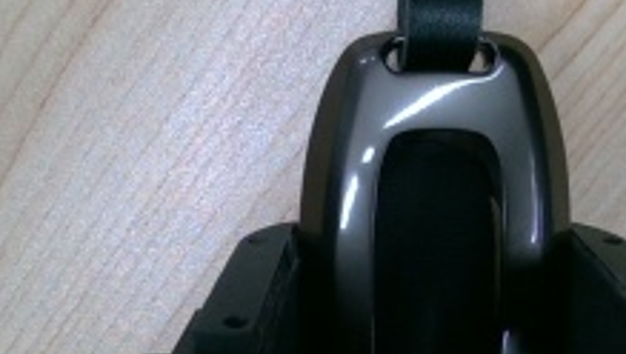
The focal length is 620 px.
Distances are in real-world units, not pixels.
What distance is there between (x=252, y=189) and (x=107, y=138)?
2.9cm

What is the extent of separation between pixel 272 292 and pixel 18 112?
0.071 metres

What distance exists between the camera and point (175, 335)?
125 millimetres

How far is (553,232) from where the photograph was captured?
3.32 inches

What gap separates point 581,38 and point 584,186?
27 millimetres

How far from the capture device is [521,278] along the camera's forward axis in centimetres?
8.4

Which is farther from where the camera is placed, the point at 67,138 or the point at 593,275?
the point at 67,138

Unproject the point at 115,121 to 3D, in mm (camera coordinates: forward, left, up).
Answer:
(123, 37, 10)

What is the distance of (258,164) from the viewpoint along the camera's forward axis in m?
0.120

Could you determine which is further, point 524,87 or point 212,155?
point 212,155

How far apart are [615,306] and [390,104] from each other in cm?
3.9

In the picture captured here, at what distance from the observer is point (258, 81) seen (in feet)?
0.389

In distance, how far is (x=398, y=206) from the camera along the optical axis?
3.42 inches

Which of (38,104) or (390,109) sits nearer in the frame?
(390,109)

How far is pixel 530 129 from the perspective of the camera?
83mm

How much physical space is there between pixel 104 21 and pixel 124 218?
37mm

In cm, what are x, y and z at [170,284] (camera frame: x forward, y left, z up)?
(12.4, 2.8, -2.1)

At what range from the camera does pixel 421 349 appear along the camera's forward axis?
0.087 metres

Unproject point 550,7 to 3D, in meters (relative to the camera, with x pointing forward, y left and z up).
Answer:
(0.111, -0.042, 0.030)

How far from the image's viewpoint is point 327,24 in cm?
11.6

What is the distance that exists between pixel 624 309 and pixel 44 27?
0.362ft
